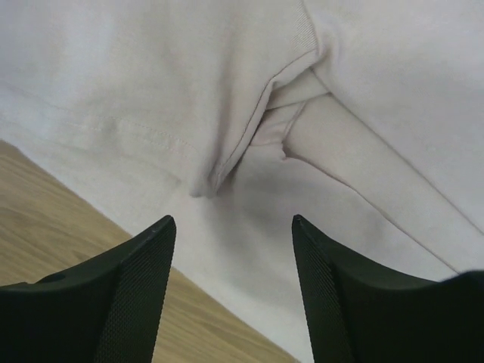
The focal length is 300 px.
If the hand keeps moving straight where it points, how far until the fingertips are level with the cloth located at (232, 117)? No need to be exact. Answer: 53 mm
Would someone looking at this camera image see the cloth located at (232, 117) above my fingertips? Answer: yes
